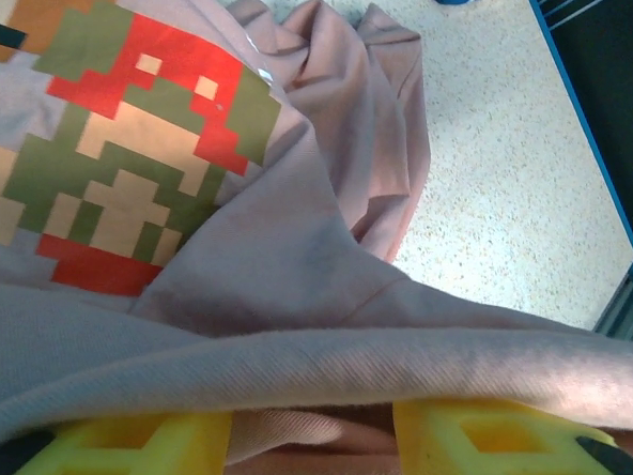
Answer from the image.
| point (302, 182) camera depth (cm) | 16 |
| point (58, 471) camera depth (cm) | 6 |
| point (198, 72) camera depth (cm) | 15 |
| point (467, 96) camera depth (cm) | 40 |
